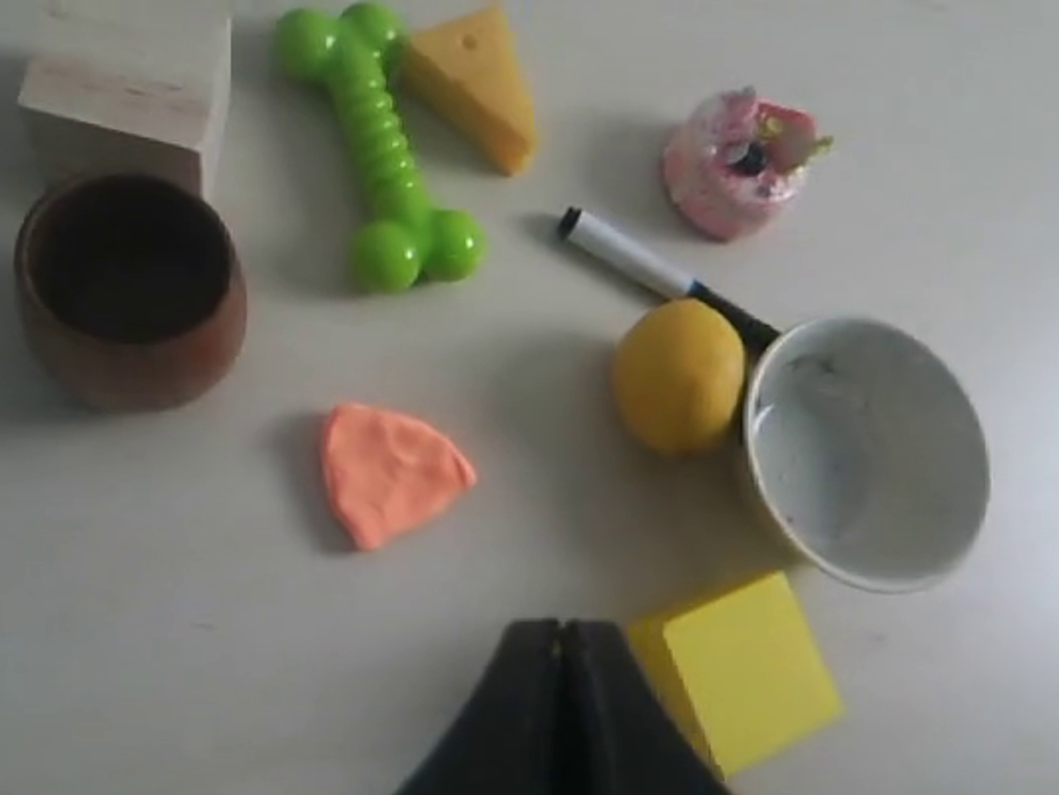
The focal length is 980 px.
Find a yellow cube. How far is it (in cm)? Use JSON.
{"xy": [735, 668], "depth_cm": 37.6}
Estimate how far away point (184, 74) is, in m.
0.36
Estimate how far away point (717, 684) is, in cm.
37.1
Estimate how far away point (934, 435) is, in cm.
45.6
